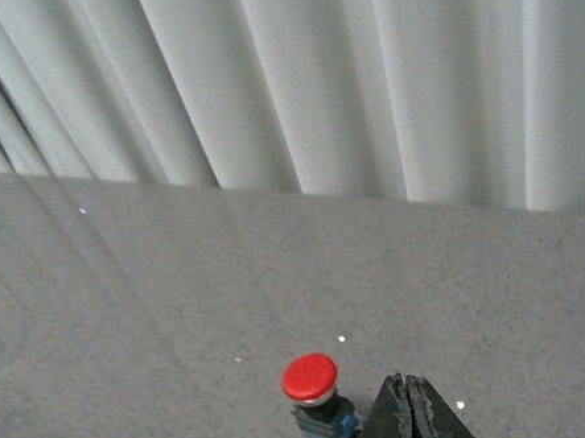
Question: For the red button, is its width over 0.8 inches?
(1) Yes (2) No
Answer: (1)

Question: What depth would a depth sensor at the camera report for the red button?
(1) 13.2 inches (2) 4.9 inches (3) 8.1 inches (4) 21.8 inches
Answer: (1)

